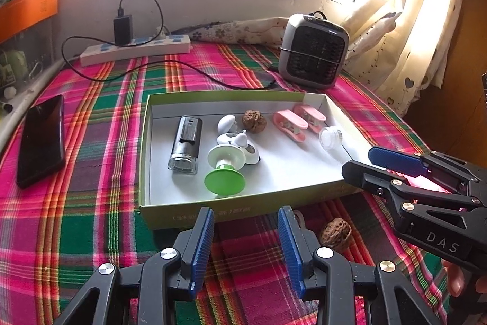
Question: Next: the power strip or the black lighter, which is closer to the camera?
Answer: the black lighter

Question: Depth of the walnut from the viewer? No need to be exact.
Answer: 23 cm

Question: Which is closer: the grey heater, the shallow green box lid?
Answer: the shallow green box lid

